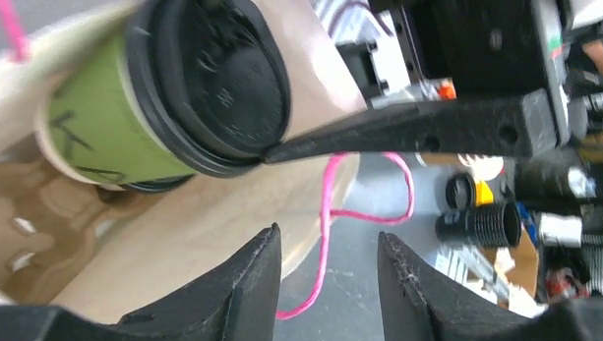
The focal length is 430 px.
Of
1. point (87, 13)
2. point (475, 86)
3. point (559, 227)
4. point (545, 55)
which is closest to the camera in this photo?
point (545, 55)

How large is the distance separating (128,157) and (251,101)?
62mm

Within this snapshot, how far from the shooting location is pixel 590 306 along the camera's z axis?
0.032 m

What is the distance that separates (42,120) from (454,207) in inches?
30.94

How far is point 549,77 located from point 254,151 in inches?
4.78

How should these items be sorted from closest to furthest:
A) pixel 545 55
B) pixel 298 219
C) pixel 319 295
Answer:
pixel 545 55
pixel 298 219
pixel 319 295

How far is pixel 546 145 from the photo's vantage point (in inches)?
5.46

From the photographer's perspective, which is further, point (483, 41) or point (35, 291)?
point (35, 291)

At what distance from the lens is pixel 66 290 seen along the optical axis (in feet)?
1.253

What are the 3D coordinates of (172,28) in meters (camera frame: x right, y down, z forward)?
(-0.050, -0.055, 0.171)

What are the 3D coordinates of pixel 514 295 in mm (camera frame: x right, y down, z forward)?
(501, 293, 948)

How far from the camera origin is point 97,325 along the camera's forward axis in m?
0.041

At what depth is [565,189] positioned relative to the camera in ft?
9.914

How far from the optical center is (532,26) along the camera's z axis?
5.22 inches

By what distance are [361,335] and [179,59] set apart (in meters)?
0.564

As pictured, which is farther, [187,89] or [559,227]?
[559,227]

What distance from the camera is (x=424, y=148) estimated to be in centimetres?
16.9

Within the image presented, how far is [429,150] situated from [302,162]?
118 mm

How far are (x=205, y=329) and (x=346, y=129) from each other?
130 mm

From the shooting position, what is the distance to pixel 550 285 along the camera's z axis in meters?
3.072

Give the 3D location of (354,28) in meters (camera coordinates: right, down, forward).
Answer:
(0.094, -0.249, 0.745)

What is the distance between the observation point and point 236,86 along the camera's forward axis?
0.196 m

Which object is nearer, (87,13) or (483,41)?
(483,41)
